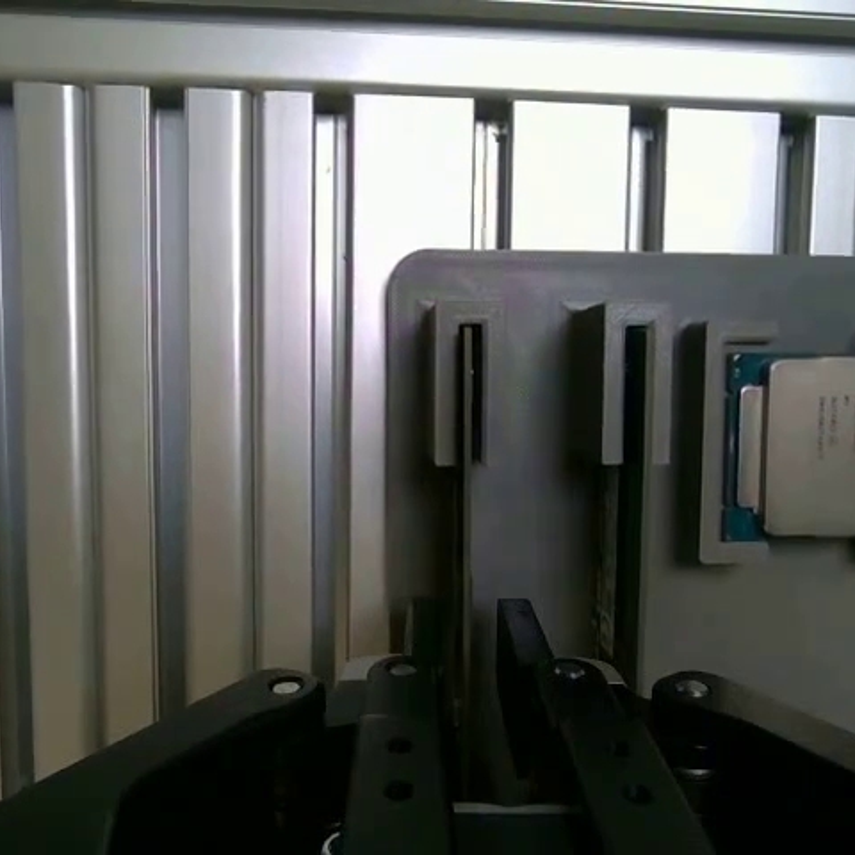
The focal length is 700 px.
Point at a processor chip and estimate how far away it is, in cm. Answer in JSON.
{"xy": [841, 414], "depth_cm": 16.3}
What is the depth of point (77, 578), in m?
0.175
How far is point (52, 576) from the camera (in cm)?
17.5
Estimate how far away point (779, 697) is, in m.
0.182
